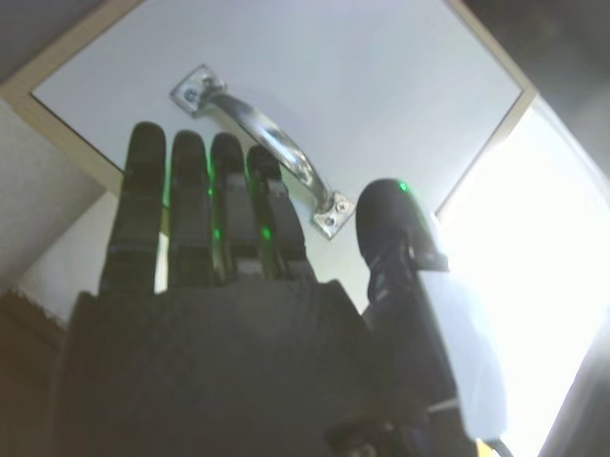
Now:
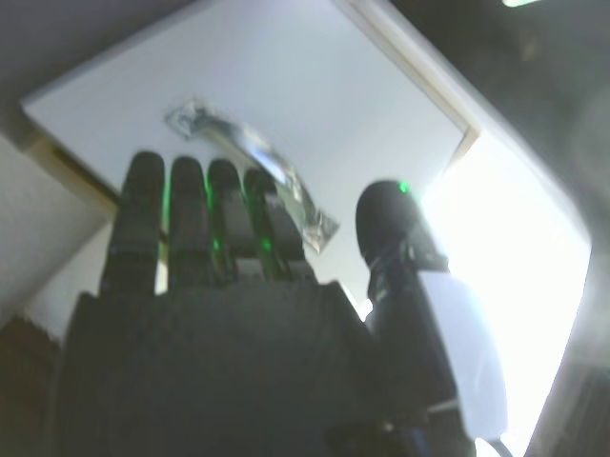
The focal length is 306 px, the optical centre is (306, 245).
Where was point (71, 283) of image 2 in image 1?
[67, 255]
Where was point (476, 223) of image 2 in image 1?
[507, 203]
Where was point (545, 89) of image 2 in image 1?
[591, 57]
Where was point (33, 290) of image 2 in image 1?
[27, 263]
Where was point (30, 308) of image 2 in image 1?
[24, 283]
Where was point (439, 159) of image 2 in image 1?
[494, 122]
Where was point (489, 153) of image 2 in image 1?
[525, 127]
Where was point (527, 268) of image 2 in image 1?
[558, 255]
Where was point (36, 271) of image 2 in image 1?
[28, 242]
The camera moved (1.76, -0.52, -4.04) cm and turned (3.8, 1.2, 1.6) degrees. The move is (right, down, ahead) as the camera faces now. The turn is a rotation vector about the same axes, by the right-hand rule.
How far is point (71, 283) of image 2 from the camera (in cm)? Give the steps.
Same point in image 1: (67, 255)
Lens distortion: too large to triangulate
Depth ≈ 36.9 cm
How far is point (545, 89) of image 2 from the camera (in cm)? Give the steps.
Same point in image 1: (591, 57)
Lens distortion: too large to triangulate
Depth ≈ 61.7 cm
